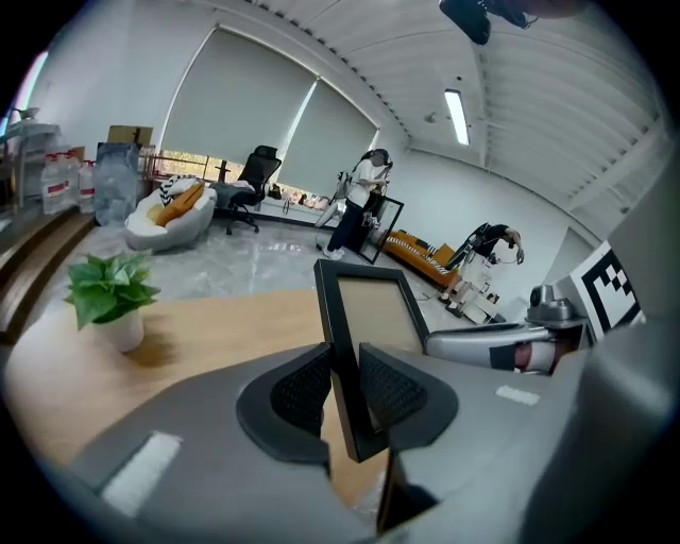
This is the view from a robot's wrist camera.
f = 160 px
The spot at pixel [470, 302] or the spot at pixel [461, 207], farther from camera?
the spot at pixel [461, 207]

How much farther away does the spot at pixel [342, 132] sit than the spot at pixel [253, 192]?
about 2.5 ft

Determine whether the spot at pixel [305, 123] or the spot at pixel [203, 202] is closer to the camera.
the spot at pixel [203, 202]

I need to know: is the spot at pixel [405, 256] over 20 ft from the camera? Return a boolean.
false

